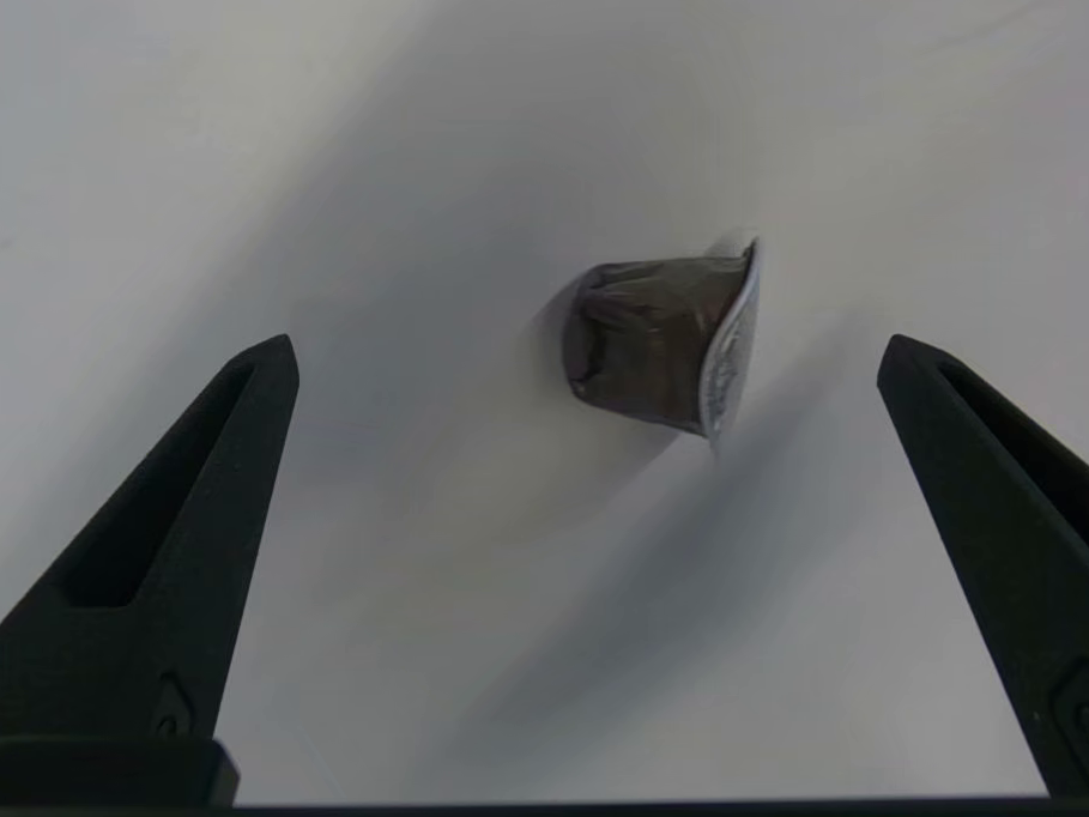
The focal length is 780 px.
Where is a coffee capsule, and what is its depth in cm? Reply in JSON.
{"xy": [655, 338], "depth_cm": 11.3}
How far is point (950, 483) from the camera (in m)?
0.100
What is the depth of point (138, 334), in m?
0.134
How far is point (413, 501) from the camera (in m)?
0.152
